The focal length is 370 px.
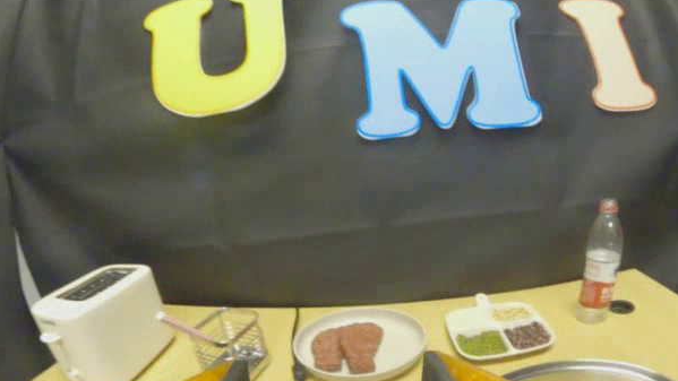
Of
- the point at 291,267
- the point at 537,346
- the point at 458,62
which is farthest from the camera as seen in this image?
the point at 291,267

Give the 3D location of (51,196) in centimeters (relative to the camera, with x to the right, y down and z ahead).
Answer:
(-75.2, 0.8, 73.3)

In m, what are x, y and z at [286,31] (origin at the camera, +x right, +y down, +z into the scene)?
(-0.103, -0.371, 0.669)

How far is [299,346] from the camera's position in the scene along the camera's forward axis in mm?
561

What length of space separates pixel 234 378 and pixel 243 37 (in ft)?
2.446

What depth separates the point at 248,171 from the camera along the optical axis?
2.324 feet

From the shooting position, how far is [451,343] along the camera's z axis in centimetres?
53.5

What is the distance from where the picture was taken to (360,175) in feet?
2.274

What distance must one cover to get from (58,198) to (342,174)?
0.735m

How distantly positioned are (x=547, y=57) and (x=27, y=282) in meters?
1.446

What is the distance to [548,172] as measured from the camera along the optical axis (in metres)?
0.652

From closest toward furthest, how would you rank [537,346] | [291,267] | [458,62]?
[537,346]
[458,62]
[291,267]

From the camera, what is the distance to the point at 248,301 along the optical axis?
2.491ft

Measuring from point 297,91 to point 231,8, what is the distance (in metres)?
0.282

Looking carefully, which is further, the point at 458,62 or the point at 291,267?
the point at 291,267

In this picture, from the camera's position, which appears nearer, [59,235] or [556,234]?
[556,234]

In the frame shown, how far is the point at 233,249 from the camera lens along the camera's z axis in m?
0.738

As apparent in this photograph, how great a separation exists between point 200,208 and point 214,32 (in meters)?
0.442

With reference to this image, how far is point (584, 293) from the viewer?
19.58 inches

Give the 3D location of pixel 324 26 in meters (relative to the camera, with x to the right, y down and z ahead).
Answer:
(-0.026, -0.376, 0.662)

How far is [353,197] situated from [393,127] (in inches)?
6.77

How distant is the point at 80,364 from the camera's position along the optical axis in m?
0.393

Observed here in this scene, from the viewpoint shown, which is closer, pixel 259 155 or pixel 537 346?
pixel 537 346
